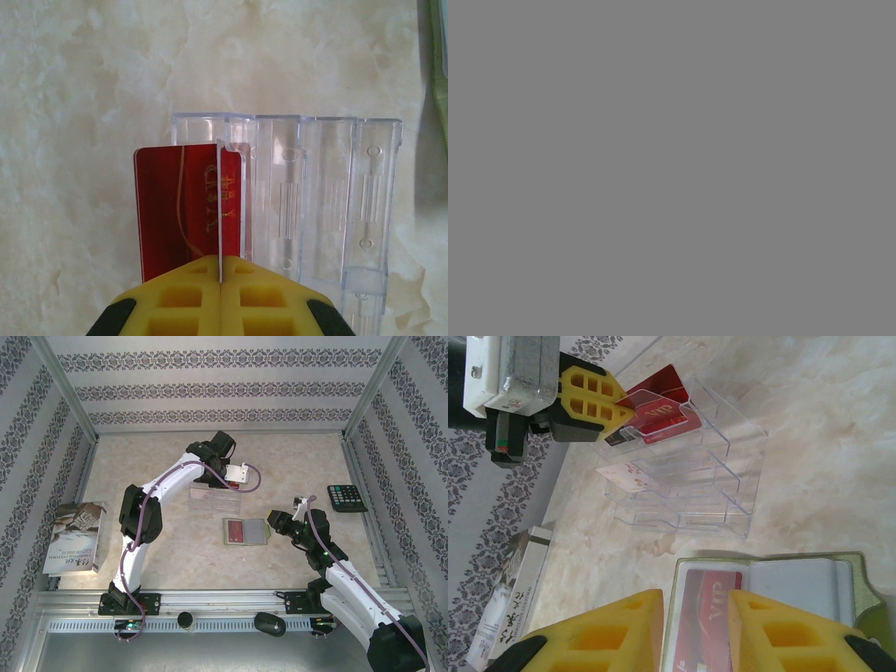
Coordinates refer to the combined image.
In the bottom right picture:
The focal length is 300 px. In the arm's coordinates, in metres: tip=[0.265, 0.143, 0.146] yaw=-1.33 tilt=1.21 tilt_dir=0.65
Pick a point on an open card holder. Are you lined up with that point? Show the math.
Open card holder: pixel (867, 606)
Spot straight below the gripper: (866, 641)
Error right in the image ~ 0.006 m
Error up in the image ~ 0.018 m
Image right, in the arm's axes = (cos(yaw), sin(yaw)) = (cos(-1.33), sin(-1.33)) = (0.238, -0.971)
Image up, in the arm's axes = (-sin(yaw), cos(yaw)) = (0.971, 0.238)
Move = error right * image right + error up * image up = 0.006 * (0.238, -0.971) + 0.018 * (0.971, 0.238) = (0.019, -0.002) m
Target = tip + move = (0.265, 0.143) + (0.019, -0.002) = (0.284, 0.141) m
Distance to move = sqrt(0.019**2 + (-0.002)**2) = 0.019 m
Lined up (within 0.02 m)? 0.019 < 0.02, so yes
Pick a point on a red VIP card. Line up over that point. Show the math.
Red VIP card: pixel (705, 610)
Spot straight below the gripper: (866, 641)
Error right in the image ~ -0.111 m
Error up in the image ~ 0.031 m
Image right, in the arm's axes = (cos(yaw), sin(yaw)) = (cos(-1.33), sin(-1.33)) = (0.238, -0.971)
Image up, in the arm's axes = (-sin(yaw), cos(yaw)) = (0.971, 0.238)
Move = error right * image right + error up * image up = -0.111 * (0.238, -0.971) + 0.031 * (0.971, 0.238) = (0.004, 0.115) m
Target = tip + move = (0.265, 0.143) + (0.004, 0.115) = (0.269, 0.258) m
Distance to move = sqrt(0.004**2 + 0.115**2) = 0.115 m
Lined up before moving (within 0.02 m)? 0.115 >= 0.02, so no
